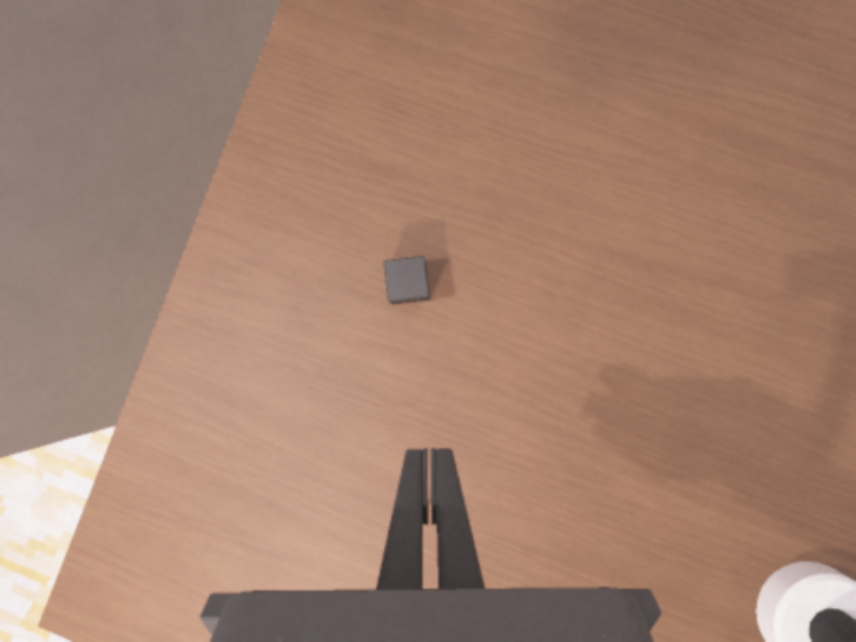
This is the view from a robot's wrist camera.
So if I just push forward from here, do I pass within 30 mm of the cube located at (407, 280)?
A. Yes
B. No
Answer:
A
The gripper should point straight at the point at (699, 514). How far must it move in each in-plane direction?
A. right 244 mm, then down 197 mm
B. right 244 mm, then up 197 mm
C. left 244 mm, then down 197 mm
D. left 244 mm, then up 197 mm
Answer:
A
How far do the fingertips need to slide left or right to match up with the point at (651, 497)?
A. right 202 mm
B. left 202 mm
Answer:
A
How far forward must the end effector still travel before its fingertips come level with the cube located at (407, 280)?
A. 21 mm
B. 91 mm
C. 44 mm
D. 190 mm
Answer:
D
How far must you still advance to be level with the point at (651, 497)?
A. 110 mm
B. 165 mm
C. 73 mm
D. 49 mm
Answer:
A
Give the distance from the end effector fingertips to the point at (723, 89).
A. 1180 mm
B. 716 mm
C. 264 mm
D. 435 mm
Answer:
D
